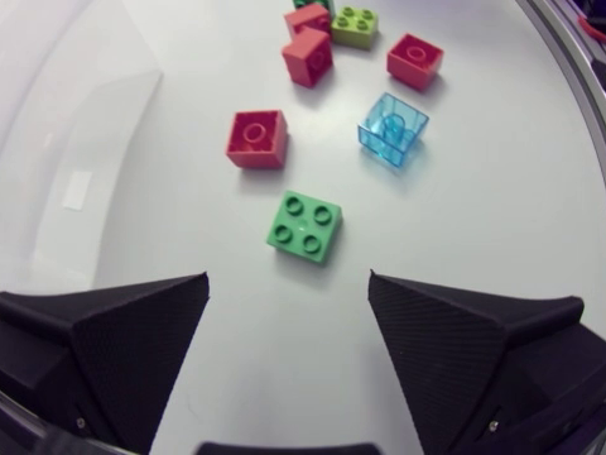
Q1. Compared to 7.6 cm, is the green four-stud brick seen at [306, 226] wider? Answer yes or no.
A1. no

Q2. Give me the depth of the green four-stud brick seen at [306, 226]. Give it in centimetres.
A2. About 15.2 cm.

